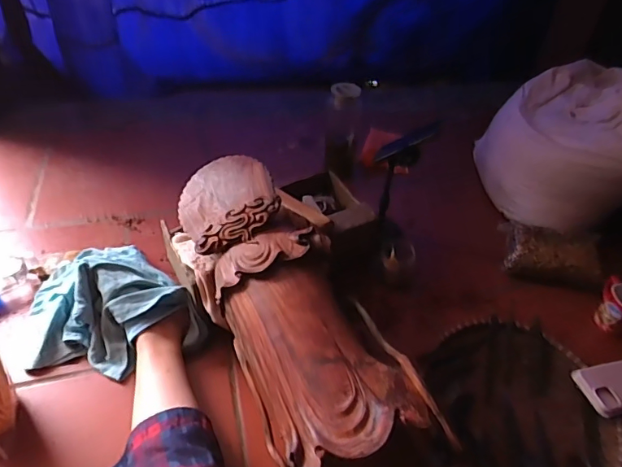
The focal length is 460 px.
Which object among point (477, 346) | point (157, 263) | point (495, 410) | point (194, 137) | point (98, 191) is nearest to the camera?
point (495, 410)

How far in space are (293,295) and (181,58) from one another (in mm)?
1311

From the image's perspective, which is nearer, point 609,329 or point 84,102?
point 609,329

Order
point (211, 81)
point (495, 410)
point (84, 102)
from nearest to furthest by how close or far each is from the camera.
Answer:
1. point (495, 410)
2. point (84, 102)
3. point (211, 81)

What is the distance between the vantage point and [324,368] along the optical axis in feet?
1.97

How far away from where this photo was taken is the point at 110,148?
1.31 m

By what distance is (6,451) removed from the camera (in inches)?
28.06

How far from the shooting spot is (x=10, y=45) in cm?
160.1

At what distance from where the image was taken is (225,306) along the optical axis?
0.71 meters

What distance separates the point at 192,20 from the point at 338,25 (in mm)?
567

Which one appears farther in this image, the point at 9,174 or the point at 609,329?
the point at 9,174

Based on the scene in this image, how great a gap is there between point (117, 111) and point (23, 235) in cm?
59.8

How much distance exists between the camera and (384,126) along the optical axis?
58.05 inches

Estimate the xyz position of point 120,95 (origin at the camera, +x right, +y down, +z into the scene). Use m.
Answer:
(-0.636, -0.463, 1.605)

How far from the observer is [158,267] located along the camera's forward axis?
986 mm

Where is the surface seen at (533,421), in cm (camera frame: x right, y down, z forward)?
(36.7, 30.9, 73.4)

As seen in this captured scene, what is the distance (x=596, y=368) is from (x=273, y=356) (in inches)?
22.39

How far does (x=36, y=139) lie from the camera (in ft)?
4.36

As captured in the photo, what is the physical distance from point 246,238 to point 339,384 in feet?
0.93

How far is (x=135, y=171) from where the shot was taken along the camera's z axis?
1.24 m

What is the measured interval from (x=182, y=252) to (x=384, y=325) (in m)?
0.40

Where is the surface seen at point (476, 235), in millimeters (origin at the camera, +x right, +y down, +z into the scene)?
(379, 5, 1028)

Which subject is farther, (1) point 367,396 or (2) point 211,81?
(2) point 211,81
